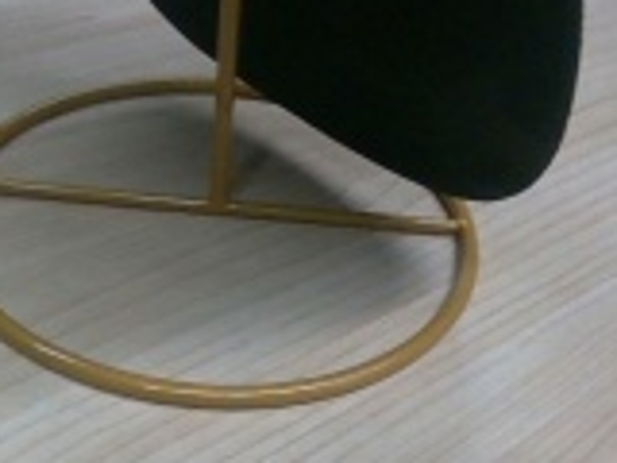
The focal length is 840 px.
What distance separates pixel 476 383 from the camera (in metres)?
0.213

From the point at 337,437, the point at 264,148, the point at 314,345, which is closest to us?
the point at 337,437

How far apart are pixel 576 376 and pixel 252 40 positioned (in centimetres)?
12.4

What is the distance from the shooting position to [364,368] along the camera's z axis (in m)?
0.208

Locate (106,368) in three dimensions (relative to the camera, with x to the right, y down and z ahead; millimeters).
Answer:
(-48, 33, 195)

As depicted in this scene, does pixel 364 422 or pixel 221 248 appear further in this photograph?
pixel 221 248

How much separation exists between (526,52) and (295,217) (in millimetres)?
102

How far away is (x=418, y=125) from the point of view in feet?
0.687

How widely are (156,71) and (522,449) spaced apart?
0.668ft

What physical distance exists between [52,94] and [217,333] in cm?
13.6

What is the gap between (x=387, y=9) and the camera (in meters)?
0.190

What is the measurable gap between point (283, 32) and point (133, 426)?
10.7 cm

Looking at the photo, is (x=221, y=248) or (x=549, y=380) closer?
(x=549, y=380)

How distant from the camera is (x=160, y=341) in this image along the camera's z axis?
20.8 centimetres

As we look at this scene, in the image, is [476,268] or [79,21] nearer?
[476,268]

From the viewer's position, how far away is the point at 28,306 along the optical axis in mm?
212

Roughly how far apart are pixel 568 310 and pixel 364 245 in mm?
61

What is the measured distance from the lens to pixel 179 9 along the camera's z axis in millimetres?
265

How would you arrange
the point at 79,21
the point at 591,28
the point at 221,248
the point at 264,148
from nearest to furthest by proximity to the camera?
the point at 221,248 < the point at 264,148 < the point at 79,21 < the point at 591,28

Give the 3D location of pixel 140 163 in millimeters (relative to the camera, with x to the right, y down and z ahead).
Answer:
(-55, -22, 274)

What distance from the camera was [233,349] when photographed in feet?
0.691

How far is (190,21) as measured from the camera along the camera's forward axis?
0.871 ft

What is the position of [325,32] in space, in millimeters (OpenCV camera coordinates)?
(4, -47, 209)
